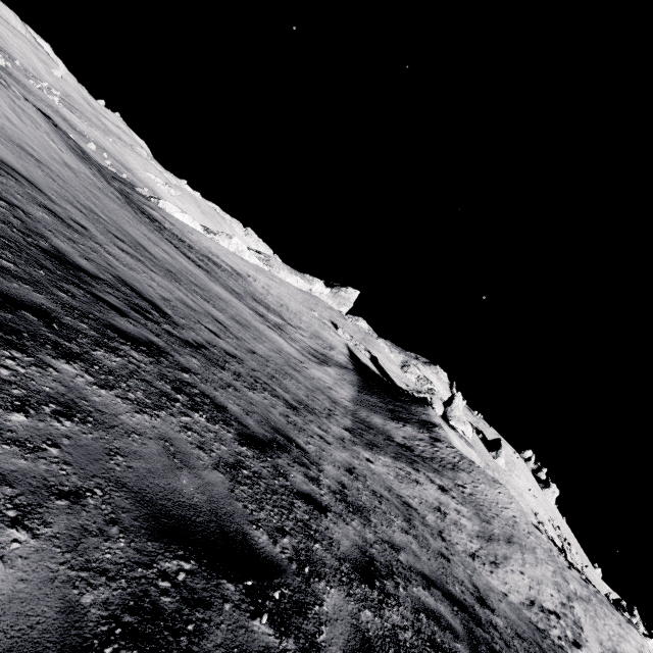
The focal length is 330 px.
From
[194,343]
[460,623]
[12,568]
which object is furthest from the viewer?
[194,343]

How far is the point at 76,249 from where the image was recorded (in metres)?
6.01

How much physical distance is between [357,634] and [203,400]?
119 inches

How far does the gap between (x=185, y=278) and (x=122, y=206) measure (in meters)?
5.36

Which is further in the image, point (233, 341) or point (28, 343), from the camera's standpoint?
point (233, 341)

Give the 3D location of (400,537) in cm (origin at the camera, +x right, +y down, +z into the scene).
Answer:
(152, 433, 671)

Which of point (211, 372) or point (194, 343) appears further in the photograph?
point (194, 343)

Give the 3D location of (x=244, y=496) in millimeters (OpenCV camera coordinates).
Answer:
(-794, 1642, 3156)

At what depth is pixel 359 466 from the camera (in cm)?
915

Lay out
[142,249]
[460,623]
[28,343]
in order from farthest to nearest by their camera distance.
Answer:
[142,249], [460,623], [28,343]

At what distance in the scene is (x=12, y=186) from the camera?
6.20m

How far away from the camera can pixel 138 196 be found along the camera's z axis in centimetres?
2595

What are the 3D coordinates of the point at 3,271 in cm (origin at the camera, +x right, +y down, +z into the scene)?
(-324, -55, 328)

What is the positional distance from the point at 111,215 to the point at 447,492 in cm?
1668

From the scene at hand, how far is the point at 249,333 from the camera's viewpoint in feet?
43.6

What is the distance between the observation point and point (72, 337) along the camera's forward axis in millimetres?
3135

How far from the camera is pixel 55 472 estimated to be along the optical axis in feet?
5.81

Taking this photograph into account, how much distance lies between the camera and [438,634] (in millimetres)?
4012

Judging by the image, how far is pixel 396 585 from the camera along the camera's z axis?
4309 millimetres

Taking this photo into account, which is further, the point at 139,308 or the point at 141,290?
the point at 141,290

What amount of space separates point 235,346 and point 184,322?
2.36 meters

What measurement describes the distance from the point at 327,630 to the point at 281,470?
218 cm

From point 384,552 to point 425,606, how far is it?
0.82 meters
